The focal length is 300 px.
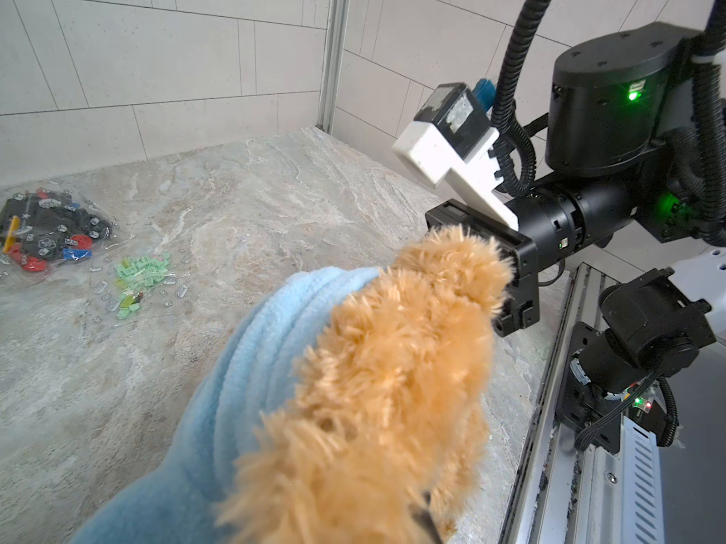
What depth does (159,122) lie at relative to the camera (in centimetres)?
57.2

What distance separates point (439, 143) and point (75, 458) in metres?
0.343

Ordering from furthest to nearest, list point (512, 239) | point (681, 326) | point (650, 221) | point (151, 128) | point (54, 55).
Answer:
1. point (151, 128)
2. point (54, 55)
3. point (681, 326)
4. point (650, 221)
5. point (512, 239)

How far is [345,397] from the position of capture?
63 millimetres

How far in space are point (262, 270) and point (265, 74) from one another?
0.488 meters

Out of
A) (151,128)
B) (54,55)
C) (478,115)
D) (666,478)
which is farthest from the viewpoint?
(151,128)

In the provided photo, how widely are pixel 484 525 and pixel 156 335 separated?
370 millimetres

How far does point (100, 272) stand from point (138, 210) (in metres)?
0.126

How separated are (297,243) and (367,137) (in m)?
0.481

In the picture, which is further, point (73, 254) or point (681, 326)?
point (73, 254)

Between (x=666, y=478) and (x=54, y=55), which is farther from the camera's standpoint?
(x=54, y=55)

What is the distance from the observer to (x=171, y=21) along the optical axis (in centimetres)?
52.2

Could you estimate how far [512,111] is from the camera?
172 mm

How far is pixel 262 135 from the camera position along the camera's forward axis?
758 mm

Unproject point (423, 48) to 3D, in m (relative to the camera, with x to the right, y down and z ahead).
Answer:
(0.132, -0.451, 0.684)

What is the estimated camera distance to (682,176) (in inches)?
7.49

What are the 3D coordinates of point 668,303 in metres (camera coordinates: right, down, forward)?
(0.303, 0.030, 0.294)

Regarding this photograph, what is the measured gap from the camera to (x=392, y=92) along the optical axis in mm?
759

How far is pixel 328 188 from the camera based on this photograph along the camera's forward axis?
2.066ft

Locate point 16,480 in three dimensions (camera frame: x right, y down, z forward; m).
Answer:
(-0.256, 0.144, 0.219)

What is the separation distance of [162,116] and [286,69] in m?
0.299

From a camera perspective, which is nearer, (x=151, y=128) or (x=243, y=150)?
(x=151, y=128)

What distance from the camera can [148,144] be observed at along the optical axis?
1.878 feet
